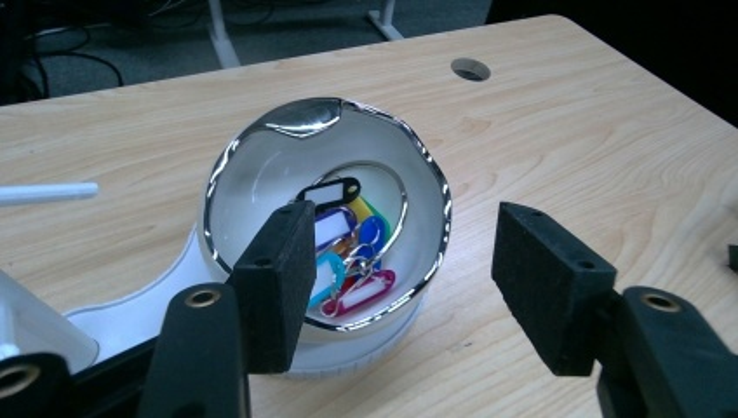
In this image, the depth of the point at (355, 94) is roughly 398 mm.
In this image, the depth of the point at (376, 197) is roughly 251 mm.
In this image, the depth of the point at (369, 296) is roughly 216 mm.
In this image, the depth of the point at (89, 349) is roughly 201 mm.
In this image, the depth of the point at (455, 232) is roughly 305 mm.
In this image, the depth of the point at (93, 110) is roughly 336 mm.
